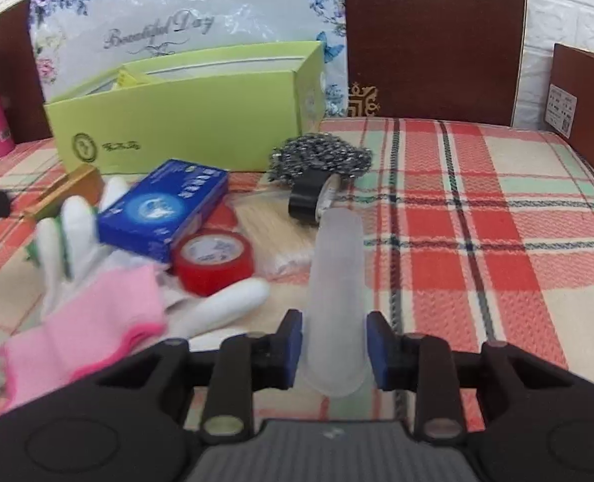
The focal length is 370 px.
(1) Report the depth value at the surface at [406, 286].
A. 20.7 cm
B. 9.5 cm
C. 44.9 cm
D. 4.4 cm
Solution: A
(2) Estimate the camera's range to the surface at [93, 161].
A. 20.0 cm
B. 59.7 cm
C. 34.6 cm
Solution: C
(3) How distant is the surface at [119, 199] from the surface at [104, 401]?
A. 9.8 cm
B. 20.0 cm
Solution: B
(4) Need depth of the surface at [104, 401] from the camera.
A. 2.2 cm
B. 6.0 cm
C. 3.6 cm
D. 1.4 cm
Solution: B
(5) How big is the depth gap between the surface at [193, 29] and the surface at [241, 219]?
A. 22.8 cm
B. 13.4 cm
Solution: B
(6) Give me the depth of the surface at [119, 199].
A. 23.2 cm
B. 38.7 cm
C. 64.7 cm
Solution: A
